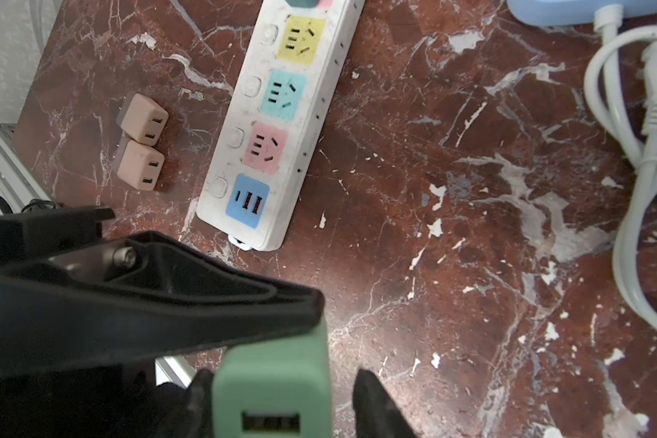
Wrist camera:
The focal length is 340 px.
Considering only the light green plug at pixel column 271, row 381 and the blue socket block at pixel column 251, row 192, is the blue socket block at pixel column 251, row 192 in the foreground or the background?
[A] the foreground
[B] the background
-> B
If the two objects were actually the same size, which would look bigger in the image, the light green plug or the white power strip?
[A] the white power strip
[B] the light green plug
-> B
